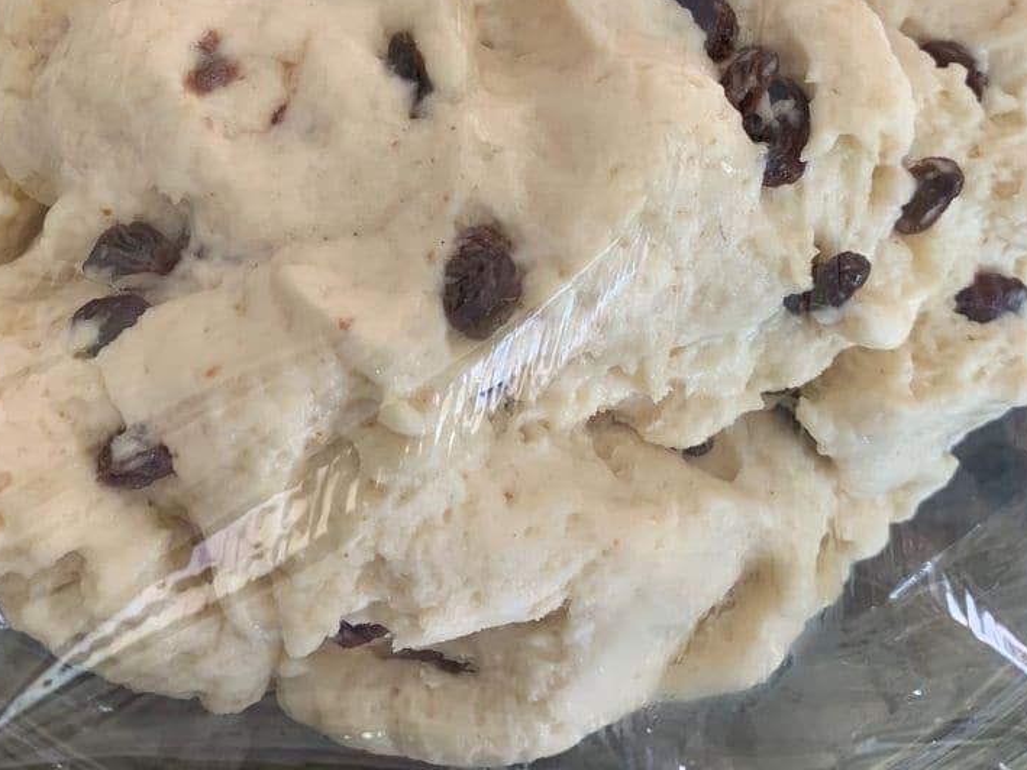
Guess how far the raisin at (x=480, y=282) is from the lens. Give it in mm.
229mm
Who's closer to the camera, the surface at (x=745, y=107) or the surface at (x=1001, y=530)?
the surface at (x=745, y=107)
Check whether the distance from the camera to the surface at (x=97, y=307) is below 100mm. Yes or no?
no
Depth of the surface at (x=206, y=417) from the viewer (mm)?
236mm
